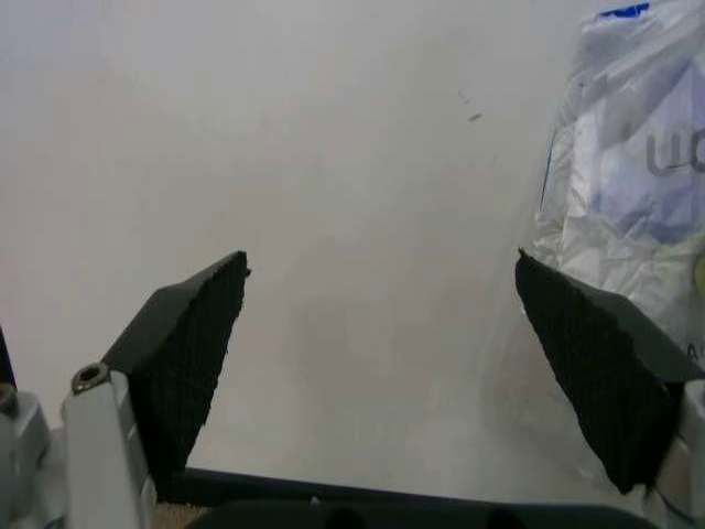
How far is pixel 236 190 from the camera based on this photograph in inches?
14.94

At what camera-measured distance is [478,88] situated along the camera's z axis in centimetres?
35.2

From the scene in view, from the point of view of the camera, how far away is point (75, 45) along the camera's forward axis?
0.335 meters

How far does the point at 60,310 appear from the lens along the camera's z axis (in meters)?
0.418

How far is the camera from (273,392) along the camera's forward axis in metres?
0.459

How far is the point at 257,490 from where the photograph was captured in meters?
0.511

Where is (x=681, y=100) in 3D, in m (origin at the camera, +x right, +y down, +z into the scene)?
(0.301, -0.114, 0.322)

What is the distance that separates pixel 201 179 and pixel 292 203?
0.097 metres

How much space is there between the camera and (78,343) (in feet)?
1.416

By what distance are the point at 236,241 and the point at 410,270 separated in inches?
7.77

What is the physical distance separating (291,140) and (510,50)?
8.82 inches

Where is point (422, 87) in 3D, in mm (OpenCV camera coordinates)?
(71, -133, 352)

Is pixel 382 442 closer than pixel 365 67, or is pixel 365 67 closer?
pixel 365 67

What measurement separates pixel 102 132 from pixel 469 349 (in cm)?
44.4

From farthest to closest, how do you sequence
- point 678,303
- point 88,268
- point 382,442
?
point 382,442
point 88,268
point 678,303

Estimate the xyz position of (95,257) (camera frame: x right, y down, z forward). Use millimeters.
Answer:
(-287, -9, 399)

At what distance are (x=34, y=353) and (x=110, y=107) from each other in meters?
0.261

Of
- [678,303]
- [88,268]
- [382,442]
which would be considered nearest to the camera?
[678,303]

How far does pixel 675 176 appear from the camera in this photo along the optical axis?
0.322 m

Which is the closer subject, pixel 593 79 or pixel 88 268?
pixel 593 79

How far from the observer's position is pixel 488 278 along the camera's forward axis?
412mm

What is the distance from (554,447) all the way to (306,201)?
0.330m
